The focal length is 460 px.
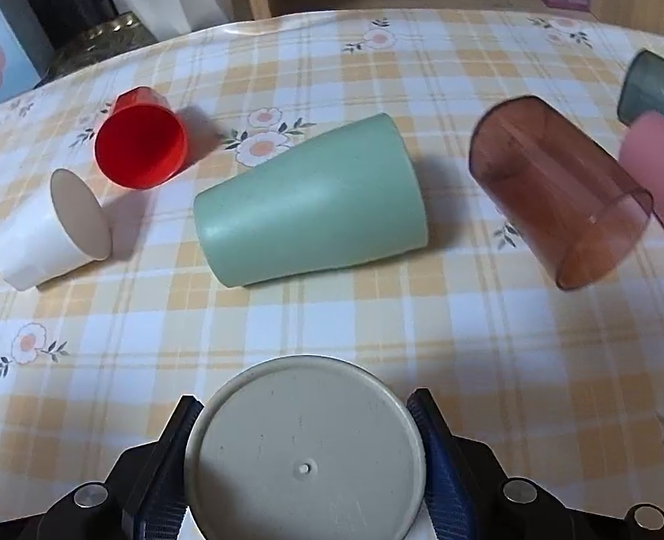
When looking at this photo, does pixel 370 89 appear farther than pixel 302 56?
No

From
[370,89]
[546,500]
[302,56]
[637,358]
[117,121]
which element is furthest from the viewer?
[302,56]

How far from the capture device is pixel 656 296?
0.215 m

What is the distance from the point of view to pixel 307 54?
0.386m

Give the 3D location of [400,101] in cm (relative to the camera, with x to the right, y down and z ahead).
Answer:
(5.3, -12.8, 33.0)

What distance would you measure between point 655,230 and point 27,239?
39.0 cm

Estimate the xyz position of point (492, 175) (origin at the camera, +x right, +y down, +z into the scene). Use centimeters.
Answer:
(8.7, -5.2, 23.4)

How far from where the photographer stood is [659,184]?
0.727 feet

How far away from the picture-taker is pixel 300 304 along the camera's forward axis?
0.239 meters

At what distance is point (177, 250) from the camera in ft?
0.886

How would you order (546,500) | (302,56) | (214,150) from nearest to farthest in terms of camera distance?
1. (546,500)
2. (214,150)
3. (302,56)

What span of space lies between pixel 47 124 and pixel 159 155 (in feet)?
0.660

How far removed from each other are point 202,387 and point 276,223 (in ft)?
0.293

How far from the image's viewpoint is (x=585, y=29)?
0.386 m

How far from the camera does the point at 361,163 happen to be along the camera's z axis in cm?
19.9

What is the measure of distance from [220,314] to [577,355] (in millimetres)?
188

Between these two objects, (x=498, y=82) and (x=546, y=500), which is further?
(x=498, y=82)

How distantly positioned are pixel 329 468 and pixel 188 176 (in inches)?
10.42

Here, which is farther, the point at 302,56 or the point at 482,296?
the point at 302,56

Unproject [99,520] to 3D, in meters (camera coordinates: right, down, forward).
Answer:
(-0.040, 0.043, 0.063)

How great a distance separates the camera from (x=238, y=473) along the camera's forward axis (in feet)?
0.288

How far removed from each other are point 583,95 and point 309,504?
37.9 centimetres

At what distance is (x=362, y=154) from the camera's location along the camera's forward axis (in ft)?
0.656
